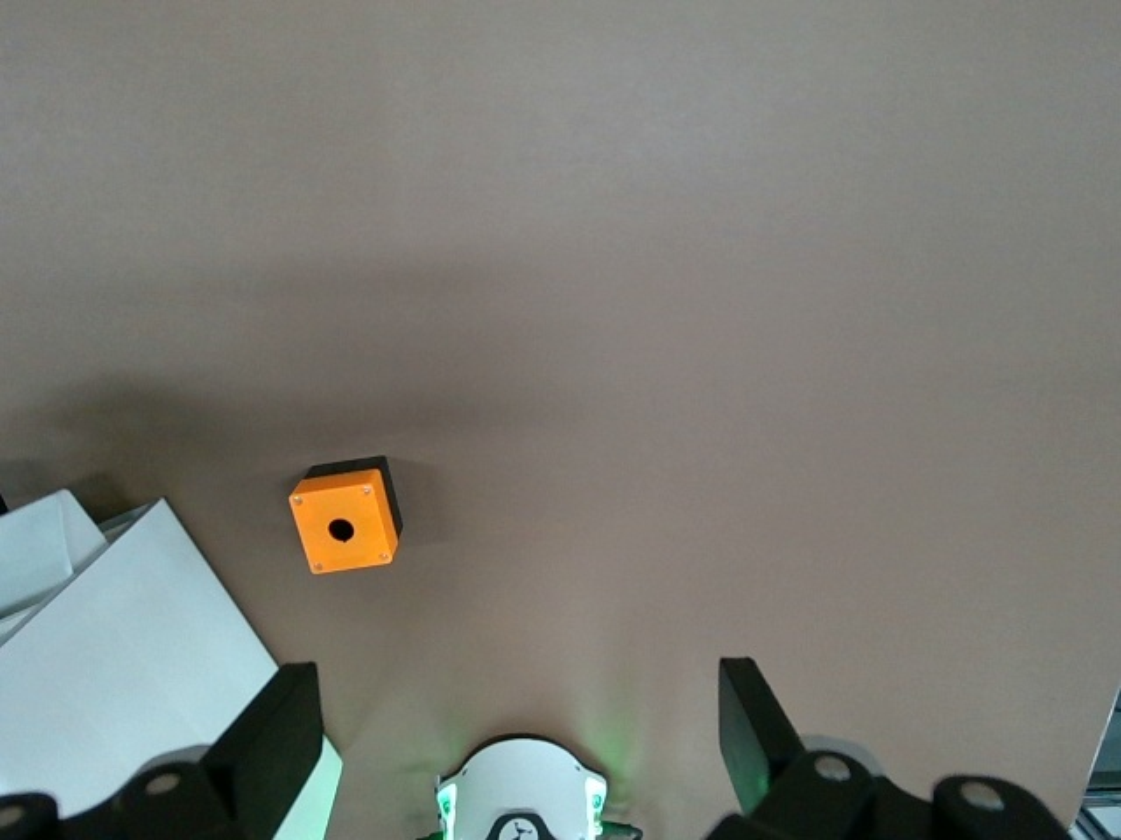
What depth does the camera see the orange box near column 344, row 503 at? 56.9 centimeters, roughly.
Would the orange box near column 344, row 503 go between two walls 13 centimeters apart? yes
